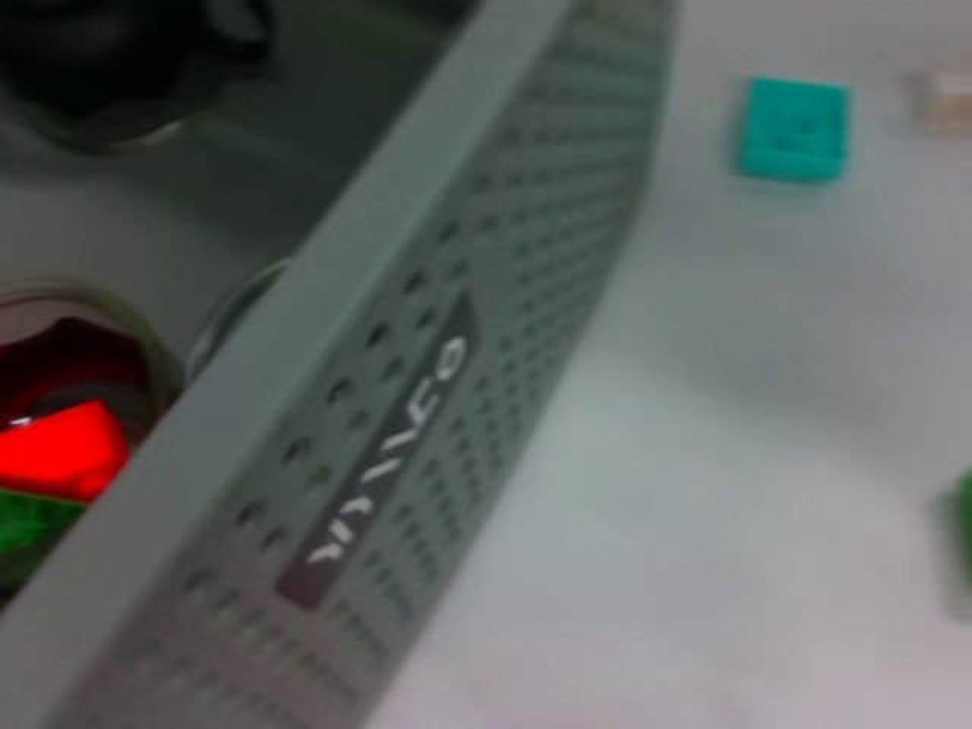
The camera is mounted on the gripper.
Range to the teal block at pixel <798, 122>?
A: 15.4 cm B: 30.1 cm C: 58.7 cm
-> B
How far should the jaws open to grab the teal block at pixel <798, 122>?
A: 6.6 cm B: 3.2 cm
-> B
